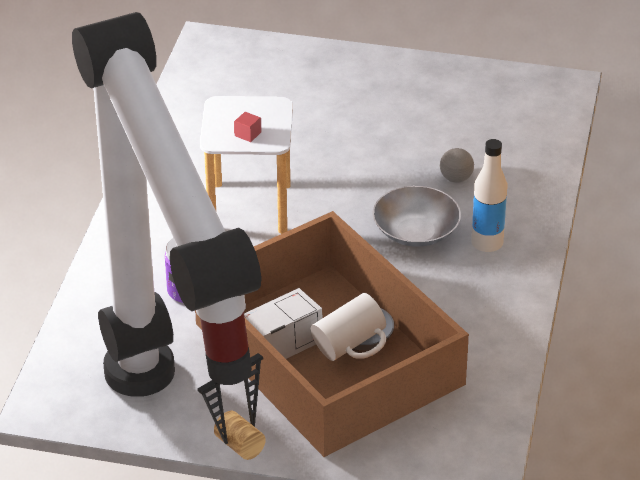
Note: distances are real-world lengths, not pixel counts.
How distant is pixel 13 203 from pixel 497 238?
1.55m

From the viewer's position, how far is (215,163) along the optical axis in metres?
3.90

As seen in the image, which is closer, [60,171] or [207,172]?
[207,172]

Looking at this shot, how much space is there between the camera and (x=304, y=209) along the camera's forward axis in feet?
12.73

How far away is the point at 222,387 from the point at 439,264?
505mm

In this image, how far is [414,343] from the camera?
359.3 centimetres

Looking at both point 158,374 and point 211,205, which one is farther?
point 158,374

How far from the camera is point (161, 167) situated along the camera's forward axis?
9.615 ft

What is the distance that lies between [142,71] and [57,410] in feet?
2.38

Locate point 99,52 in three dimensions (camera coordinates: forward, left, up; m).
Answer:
(3.032, 0.329, 0.280)

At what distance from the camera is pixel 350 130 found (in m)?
4.07

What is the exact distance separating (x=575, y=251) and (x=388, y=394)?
4.750 ft

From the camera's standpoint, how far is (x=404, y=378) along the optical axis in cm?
340.0

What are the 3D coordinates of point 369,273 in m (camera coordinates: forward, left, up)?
(3.635, -0.089, -0.060)

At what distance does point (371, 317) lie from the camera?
3497mm

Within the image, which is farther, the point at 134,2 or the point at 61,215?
the point at 134,2

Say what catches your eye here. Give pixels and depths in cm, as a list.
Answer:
- cube [247,126]: 369.0 cm
- bowl [416,215]: 385.9 cm

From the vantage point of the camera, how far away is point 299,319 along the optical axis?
3527 millimetres
